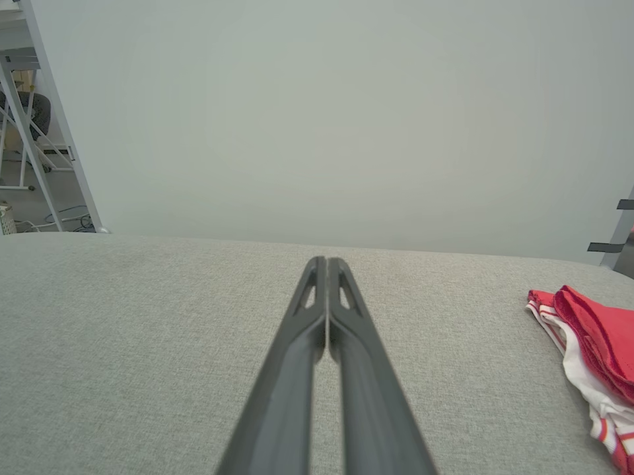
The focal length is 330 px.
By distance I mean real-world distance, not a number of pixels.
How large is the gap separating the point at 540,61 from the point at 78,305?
74.2 cm

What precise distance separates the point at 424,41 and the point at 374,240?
0.387 m

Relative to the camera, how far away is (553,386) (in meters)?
0.255

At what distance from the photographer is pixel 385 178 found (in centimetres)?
65.3

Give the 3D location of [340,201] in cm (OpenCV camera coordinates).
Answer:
(4.9, -7.6, 69.5)

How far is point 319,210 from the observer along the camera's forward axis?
713 millimetres

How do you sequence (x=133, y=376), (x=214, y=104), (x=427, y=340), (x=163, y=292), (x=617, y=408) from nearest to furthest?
(x=617, y=408) < (x=133, y=376) < (x=427, y=340) < (x=163, y=292) < (x=214, y=104)

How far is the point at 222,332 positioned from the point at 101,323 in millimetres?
129

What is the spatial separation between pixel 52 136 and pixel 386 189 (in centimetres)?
300.4

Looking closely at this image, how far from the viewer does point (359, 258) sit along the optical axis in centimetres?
45.4

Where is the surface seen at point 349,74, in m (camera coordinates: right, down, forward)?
(0.056, -0.291, 0.577)

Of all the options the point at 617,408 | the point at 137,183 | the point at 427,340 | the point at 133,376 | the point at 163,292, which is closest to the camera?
the point at 617,408

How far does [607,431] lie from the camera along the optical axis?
0.205m

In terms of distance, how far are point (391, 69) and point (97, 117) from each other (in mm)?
637

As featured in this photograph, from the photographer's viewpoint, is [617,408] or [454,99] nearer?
[617,408]

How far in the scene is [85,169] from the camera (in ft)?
2.548

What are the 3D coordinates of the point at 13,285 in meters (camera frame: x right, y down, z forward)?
(-0.378, 0.060, 0.386)

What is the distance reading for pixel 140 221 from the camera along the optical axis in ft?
2.699

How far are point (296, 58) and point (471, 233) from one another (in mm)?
487

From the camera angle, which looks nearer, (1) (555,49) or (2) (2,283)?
(2) (2,283)

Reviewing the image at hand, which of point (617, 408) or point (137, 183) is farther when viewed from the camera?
point (137, 183)

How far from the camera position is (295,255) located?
0.458m

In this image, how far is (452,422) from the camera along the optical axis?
8.99 inches
